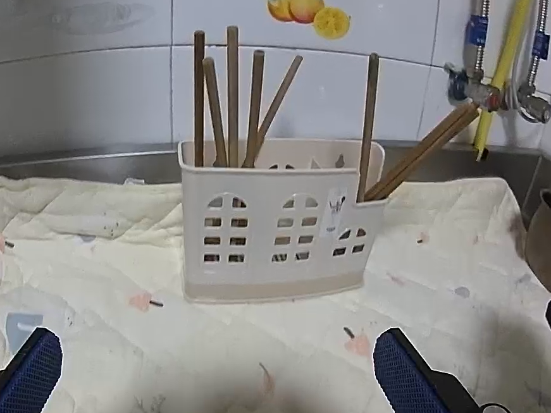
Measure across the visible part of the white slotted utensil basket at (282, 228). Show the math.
Physical span ≈ 15.4 cm
Edge pixels: (280, 139), (285, 298)
Span in pixels = √((285 − 280)² + (298 − 139)²) = 159 px
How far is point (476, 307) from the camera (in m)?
0.362
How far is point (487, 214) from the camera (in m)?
0.504
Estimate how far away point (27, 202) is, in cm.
37.1
